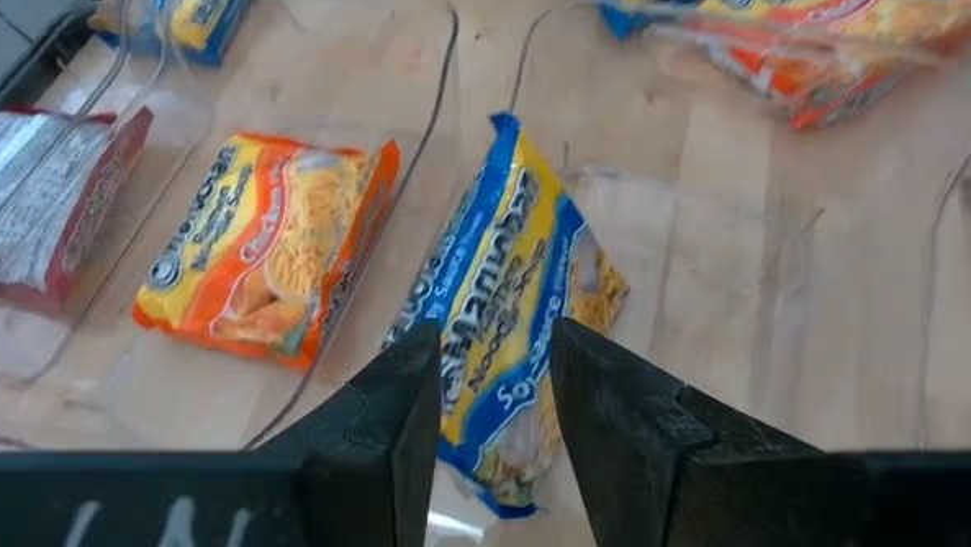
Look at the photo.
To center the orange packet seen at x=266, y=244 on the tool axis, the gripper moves 0.109m to the left and 0.035m down.
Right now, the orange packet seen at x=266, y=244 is 0.205m from the gripper tips.
